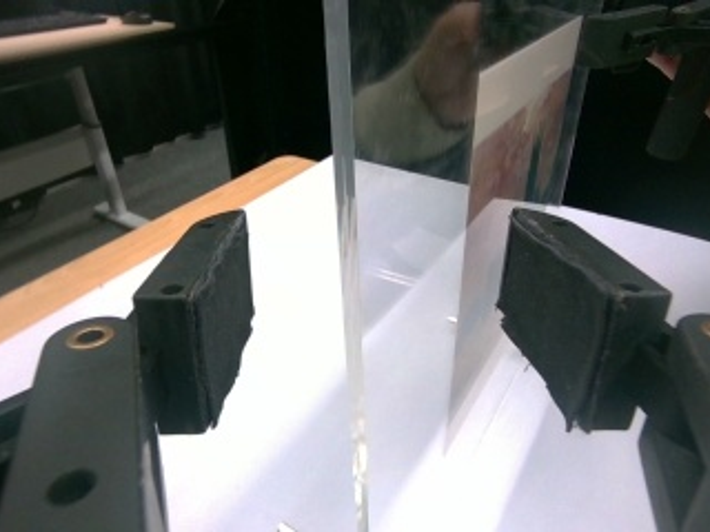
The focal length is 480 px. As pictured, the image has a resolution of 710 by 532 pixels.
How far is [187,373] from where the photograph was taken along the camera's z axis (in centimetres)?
7.7

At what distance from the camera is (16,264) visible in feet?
5.51

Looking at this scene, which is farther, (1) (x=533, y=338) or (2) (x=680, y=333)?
(1) (x=533, y=338)

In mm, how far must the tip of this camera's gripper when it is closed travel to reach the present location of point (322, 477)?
238

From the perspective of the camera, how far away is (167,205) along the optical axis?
80.39 inches

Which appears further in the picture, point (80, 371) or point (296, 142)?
point (296, 142)

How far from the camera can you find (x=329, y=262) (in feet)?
1.65

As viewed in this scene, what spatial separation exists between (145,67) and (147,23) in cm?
105.8

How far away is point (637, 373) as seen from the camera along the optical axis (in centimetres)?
7.8

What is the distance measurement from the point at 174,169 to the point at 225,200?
1888 mm

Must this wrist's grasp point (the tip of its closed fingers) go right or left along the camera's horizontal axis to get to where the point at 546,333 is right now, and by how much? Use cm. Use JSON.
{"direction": "right", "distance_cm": 3.5}

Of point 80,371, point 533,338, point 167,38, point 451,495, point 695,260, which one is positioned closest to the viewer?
point 80,371

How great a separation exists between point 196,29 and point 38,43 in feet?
1.33

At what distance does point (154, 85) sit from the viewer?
2.41m

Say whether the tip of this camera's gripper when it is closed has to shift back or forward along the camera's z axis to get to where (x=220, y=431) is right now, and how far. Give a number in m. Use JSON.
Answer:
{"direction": "forward", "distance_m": 0.221}

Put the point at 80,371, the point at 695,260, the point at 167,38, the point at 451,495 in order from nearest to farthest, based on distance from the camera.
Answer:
1. the point at 80,371
2. the point at 451,495
3. the point at 695,260
4. the point at 167,38

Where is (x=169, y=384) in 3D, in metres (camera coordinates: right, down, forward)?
(-0.030, 0.020, 0.078)

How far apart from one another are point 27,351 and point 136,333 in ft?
1.31

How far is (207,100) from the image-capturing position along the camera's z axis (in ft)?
8.97

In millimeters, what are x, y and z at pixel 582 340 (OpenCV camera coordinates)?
(39, 13, 82)

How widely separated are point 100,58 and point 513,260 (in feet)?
4.58

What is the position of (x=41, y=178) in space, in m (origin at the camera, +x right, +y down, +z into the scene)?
(-1.110, -0.310, 1.673)

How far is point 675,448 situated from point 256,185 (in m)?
0.68

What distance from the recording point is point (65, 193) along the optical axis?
214.7 centimetres

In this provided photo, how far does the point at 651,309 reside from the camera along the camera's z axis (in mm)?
75

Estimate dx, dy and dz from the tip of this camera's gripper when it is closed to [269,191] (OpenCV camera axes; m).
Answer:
(-0.117, -0.095, 0.538)

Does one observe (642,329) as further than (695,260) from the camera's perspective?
No
